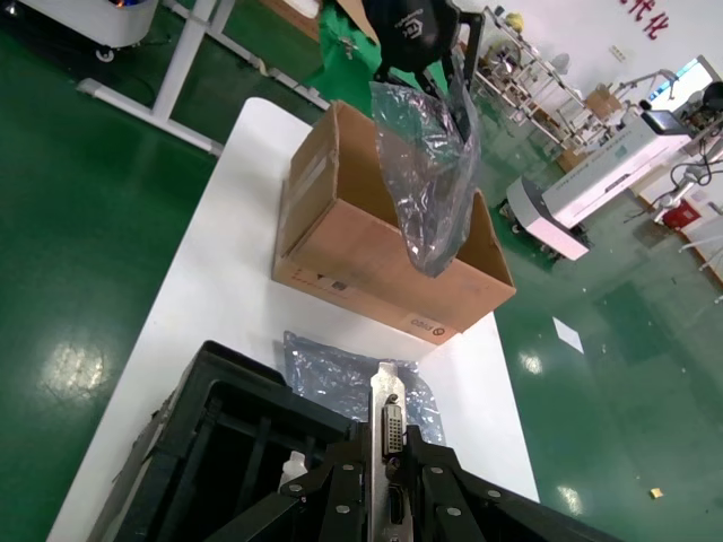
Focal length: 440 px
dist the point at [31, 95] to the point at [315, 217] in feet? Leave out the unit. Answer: 4.7
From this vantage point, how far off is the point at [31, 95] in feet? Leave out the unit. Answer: 4.6
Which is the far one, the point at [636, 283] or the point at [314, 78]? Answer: point at [636, 283]
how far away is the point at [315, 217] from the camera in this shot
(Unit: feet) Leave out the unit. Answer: 1.7
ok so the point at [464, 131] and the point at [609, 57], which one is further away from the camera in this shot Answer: point at [609, 57]
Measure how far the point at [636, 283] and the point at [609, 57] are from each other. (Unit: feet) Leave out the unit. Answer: 11.9
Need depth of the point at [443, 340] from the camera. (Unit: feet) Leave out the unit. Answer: 2.4
